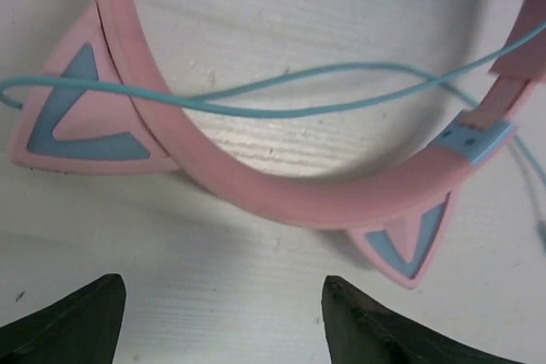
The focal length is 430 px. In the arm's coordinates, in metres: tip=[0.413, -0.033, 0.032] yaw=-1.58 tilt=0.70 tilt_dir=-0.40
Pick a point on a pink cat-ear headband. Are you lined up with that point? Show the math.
Pink cat-ear headband: at (80, 127)
Spot straight below the gripper: (196, 251)
Error right in the picture ≈ -0.041 m
Error up in the picture ≈ 0.052 m
Picture right, in the arm's axes = (cos(yaw), sin(yaw)) = (cos(-1.58), sin(-1.58)) = (-0.009, -1.000)
Picture up, in the arm's axes = (-sin(yaw), cos(yaw)) = (1.000, -0.009)
Move = error right × picture right + error up × picture up = -0.041 × (-0.009, -1.000) + 0.052 × (1.000, -0.009) = (0.052, 0.041) m
New position = tip + move = (0.413, -0.033) + (0.052, 0.041) = (0.465, 0.008) m
Distance to move = √(0.052² + 0.041²) = 0.066 m
Lined up (within 0.02 m)? 0.066 ≥ 0.02, so no
